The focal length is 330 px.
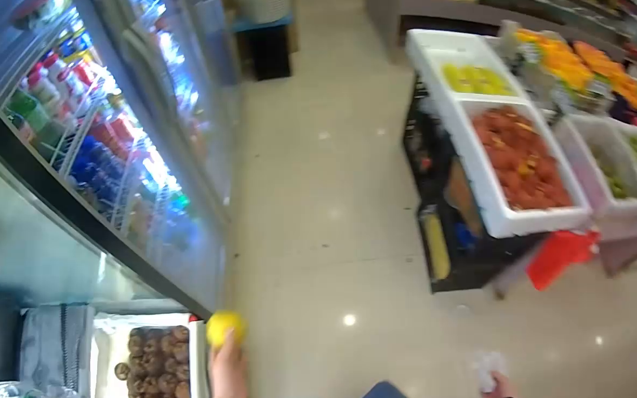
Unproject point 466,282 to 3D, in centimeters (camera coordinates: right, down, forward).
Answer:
(65.8, 34.7, 133.2)

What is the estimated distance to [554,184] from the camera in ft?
2.871

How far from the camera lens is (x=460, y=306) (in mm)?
1399

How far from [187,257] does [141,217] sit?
340 mm

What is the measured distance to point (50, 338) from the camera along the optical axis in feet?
2.082

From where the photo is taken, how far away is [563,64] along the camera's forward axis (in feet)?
3.445

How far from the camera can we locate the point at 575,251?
856mm

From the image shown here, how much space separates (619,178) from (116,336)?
1.791 meters

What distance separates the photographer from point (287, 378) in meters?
1.285

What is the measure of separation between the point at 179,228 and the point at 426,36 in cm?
131.9

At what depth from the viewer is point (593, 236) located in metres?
0.811

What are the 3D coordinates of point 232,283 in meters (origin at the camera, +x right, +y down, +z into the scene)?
(-0.395, 0.375, 1.448)

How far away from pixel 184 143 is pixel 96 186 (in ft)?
1.268

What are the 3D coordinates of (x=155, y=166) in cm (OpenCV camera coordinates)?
(-59.4, -14.1, 111.5)

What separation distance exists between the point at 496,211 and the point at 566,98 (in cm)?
50.4

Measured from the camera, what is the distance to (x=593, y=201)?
0.775 metres

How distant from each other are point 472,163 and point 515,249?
0.413 metres

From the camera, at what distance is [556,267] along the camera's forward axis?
3.021ft
